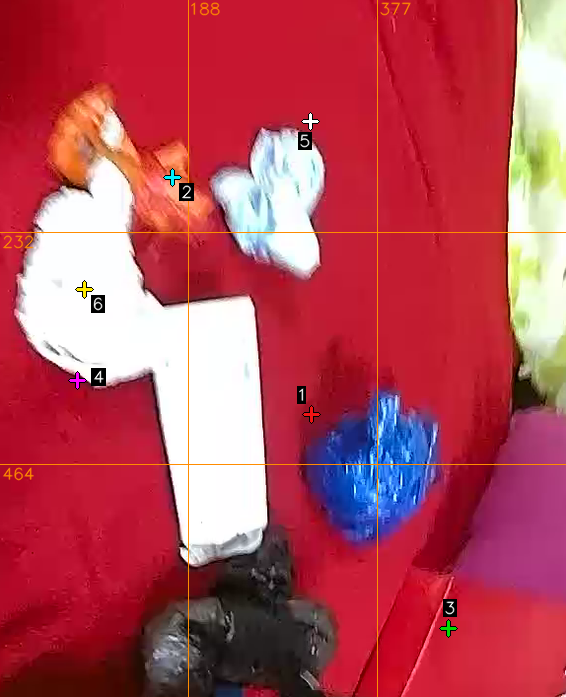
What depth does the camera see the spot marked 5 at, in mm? approx. 359 millimeters
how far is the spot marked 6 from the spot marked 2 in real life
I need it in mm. approx. 71 millimeters
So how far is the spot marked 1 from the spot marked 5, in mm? approx. 178 millimeters
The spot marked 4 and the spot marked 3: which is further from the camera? the spot marked 3
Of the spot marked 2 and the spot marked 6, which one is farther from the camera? the spot marked 2
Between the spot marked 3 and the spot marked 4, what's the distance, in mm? approx. 369 millimeters
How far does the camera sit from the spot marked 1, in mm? approx. 359 millimeters
